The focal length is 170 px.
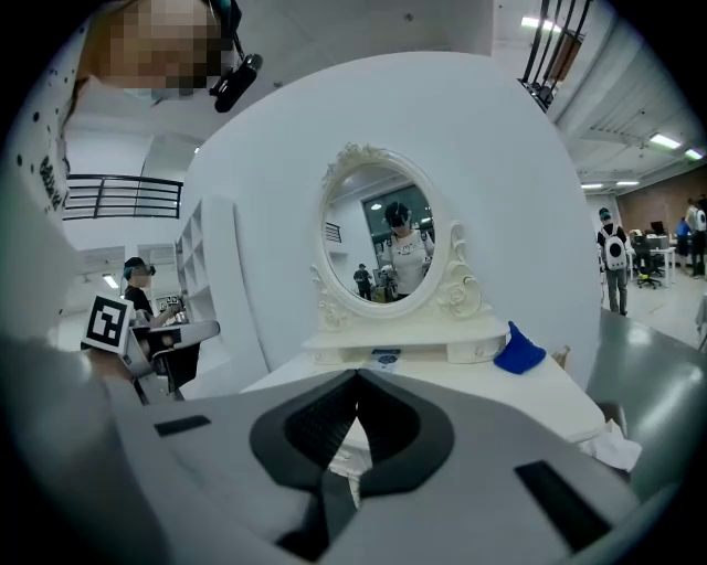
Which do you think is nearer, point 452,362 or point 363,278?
point 452,362

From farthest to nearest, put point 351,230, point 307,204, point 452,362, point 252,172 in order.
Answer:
point 252,172
point 307,204
point 351,230
point 452,362

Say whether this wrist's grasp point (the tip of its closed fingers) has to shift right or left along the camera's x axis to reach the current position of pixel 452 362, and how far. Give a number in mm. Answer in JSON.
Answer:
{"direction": "right", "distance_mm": 298}

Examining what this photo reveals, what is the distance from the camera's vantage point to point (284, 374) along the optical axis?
611 mm

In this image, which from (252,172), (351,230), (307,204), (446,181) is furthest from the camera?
(252,172)

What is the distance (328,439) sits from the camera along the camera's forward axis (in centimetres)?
7.0

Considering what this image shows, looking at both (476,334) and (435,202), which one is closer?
(476,334)

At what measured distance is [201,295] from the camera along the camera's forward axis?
1.221 metres

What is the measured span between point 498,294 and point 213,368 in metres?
1.458

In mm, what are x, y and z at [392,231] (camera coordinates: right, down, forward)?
(142, -207, 607)

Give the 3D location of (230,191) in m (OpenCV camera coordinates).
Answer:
(-1.047, -0.793, 1.099)

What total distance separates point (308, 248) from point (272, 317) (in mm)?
522

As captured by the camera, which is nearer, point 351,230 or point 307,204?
point 351,230

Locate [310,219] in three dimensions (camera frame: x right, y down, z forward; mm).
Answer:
(-209, -315, 743)

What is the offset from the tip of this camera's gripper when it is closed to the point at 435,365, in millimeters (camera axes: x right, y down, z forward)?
(255, 194, 350)

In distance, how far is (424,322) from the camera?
0.559 meters

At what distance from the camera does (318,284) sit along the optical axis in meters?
0.735

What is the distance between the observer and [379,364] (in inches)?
21.52

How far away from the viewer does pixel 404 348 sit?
60.2 cm

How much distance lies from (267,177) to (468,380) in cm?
135.1

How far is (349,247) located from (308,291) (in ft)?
0.998

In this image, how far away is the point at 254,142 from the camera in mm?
915

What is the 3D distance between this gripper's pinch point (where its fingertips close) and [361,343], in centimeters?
47.8

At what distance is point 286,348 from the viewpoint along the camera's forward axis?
0.958 metres

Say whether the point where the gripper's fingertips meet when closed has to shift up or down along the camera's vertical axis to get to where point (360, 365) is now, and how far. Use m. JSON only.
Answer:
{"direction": "down", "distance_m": 0.238}

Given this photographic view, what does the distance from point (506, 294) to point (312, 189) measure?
91.2 cm

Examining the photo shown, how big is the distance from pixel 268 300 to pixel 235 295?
29.3cm
